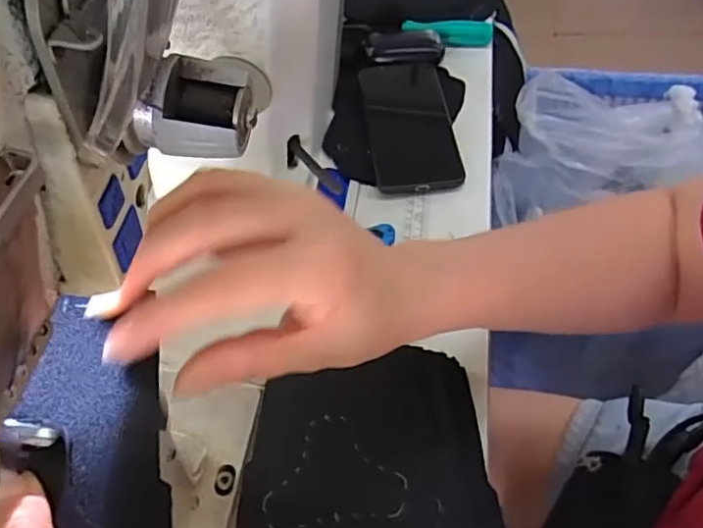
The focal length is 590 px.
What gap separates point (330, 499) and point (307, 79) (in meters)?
0.278

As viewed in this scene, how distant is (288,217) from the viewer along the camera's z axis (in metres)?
0.231

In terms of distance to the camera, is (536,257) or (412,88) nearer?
(536,257)

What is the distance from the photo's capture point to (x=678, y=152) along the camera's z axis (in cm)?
60.7

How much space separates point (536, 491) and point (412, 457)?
0.792 ft

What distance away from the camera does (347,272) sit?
22.9 centimetres

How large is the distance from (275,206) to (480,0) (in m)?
0.591

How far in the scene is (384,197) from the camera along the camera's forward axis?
0.528m

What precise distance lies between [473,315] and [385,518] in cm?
12.4

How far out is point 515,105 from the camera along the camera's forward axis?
0.619 m

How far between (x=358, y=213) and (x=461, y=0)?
356mm

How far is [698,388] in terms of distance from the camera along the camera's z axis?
67.1cm

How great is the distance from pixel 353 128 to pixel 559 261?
0.311 meters

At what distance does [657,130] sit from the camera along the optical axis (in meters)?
0.706

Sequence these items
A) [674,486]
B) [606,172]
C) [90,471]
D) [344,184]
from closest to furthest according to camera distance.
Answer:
[90,471], [674,486], [344,184], [606,172]

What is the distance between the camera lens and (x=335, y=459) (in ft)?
1.183

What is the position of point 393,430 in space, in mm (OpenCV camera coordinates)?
(26, 101, 367)

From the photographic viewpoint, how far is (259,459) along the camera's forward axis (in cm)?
36.4

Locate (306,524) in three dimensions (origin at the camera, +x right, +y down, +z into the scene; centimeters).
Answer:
(-2.5, 14.5, 33.9)

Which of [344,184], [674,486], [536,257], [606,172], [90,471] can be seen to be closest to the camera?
[90,471]

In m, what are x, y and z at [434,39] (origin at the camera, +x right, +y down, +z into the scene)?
(0.093, -0.251, 0.658)

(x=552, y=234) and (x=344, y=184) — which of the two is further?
(x=344, y=184)

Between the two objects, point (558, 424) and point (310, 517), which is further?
point (558, 424)
